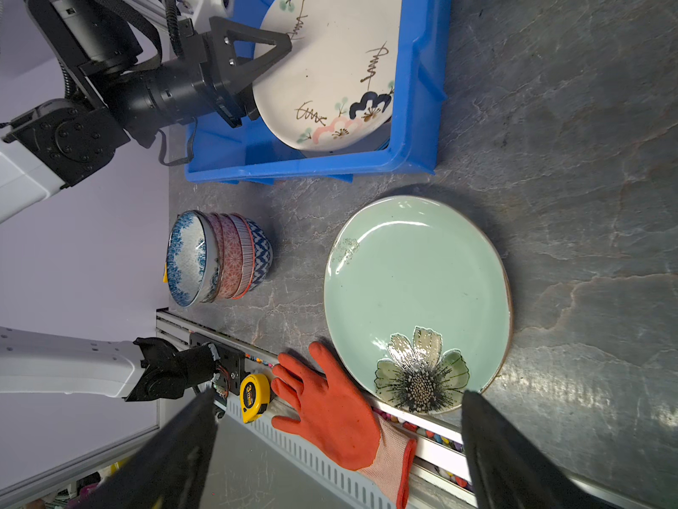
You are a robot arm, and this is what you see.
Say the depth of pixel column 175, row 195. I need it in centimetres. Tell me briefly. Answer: Pixel column 175, row 195 sits 69.4cm from the camera.
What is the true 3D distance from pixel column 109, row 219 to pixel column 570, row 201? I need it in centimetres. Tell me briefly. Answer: Pixel column 109, row 219 and pixel column 570, row 201 are 85.5cm apart.
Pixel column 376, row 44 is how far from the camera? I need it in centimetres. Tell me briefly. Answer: Relative to the camera, pixel column 376, row 44 sits at a depth of 28.8cm.
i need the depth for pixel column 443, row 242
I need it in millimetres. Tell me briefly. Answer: The estimated depth of pixel column 443, row 242 from the camera is 264mm.
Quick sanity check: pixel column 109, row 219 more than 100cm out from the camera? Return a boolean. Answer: false
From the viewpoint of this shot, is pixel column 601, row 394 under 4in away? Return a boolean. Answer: false
